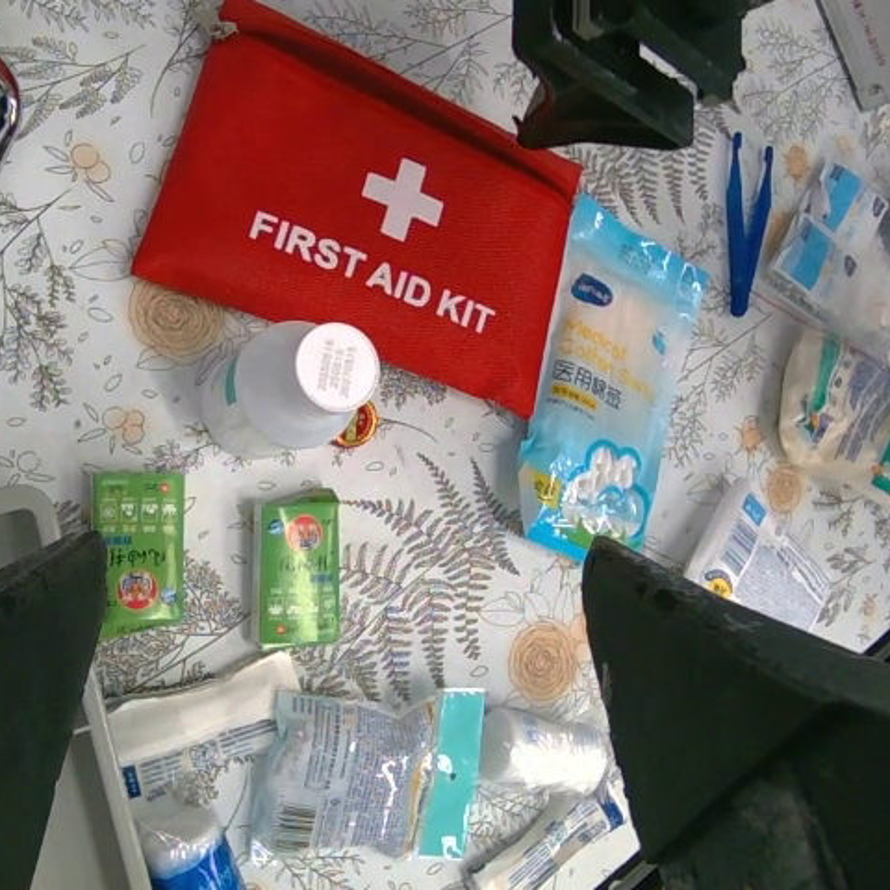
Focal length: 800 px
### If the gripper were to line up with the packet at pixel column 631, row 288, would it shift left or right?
right

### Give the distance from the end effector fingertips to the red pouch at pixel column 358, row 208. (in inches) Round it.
~9 in

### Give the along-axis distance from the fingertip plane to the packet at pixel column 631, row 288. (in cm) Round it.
~25 cm

